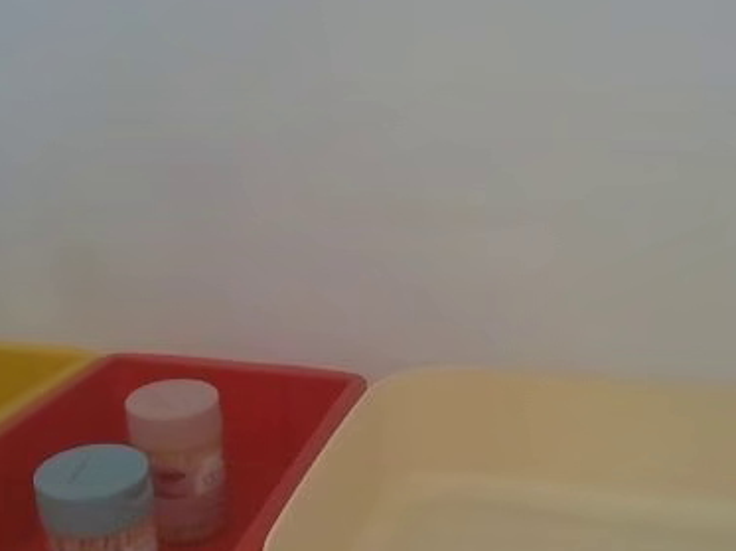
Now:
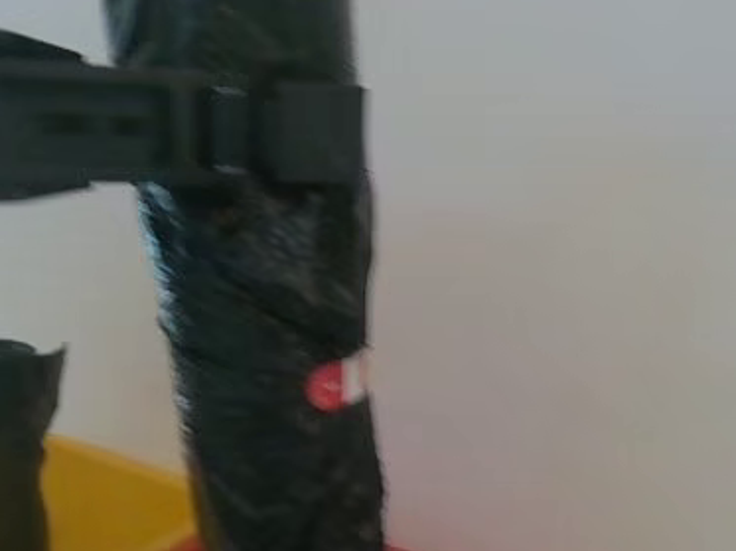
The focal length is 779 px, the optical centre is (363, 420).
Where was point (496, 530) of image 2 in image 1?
[342, 335]
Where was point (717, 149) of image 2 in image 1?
out of view
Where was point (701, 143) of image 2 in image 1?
out of view
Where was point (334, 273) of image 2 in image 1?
moved
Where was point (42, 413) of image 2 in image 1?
out of view
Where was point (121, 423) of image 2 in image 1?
out of view
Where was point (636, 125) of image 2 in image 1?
out of view
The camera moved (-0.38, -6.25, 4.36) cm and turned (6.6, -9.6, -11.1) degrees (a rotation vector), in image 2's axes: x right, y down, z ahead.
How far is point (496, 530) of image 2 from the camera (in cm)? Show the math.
Match in image 1: (342, 335)
Lens distortion: small
Without the rotation = (342, 335) rotated by (-6.6, 9.6, 11.1) degrees = (481, 435)
Shift in y = 435 - 530 = -95 px
Pixels from centre = 435 - 420 = 15 px
Depth = (focal length * move down - pixels from centre * move ahead) / shift = (779 * (-6.25) - 15 * 4.36) / (-95) = (-4868.75 - 65.4) / (-95) = -4934.15 / (-95) = 51.9 cm
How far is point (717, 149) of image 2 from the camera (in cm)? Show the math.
Match in image 1: out of view, so can't triangulate
Estimated depth ~ 38.6 cm
